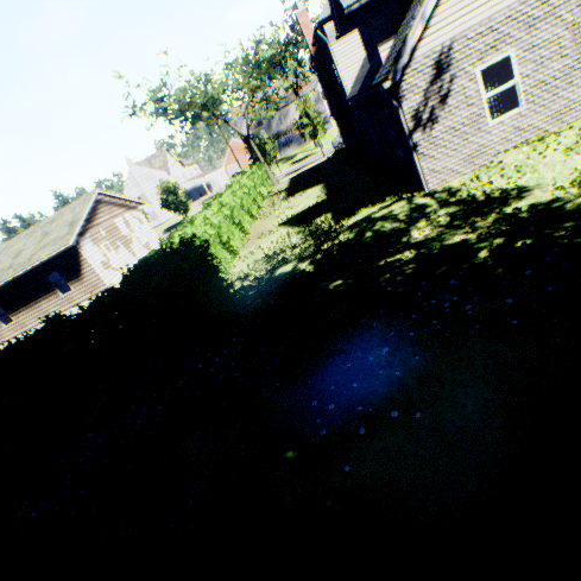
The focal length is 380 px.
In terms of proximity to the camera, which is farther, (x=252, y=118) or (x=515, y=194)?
(x=252, y=118)

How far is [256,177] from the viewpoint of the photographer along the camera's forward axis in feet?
108

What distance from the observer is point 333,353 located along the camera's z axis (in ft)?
22.4

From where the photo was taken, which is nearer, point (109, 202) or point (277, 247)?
point (277, 247)

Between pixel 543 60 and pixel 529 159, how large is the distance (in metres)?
3.10

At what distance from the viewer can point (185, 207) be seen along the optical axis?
50105mm

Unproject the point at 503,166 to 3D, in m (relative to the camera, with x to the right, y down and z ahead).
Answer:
(5.59, -3.20, 10.14)

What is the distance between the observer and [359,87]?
1621 cm

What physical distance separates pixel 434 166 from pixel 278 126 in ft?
217

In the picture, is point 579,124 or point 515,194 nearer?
point 515,194

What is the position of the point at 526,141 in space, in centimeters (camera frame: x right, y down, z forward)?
(693, -430, 1134)

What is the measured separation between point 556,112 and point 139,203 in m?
29.8

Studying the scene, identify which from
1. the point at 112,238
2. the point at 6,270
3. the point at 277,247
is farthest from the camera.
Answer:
the point at 112,238

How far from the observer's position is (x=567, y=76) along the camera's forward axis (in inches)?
426

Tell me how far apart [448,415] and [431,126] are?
962cm

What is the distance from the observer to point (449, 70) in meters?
10.9

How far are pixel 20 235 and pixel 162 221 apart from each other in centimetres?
4838

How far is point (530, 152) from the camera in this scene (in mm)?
10207

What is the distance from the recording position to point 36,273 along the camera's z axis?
24138mm

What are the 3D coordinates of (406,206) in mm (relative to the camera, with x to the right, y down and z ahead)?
(3349, -2374, 11037)

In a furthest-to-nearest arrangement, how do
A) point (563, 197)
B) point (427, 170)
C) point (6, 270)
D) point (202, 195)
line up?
point (202, 195) → point (6, 270) → point (427, 170) → point (563, 197)

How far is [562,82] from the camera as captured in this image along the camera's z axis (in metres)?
10.9

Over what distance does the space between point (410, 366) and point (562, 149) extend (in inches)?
310
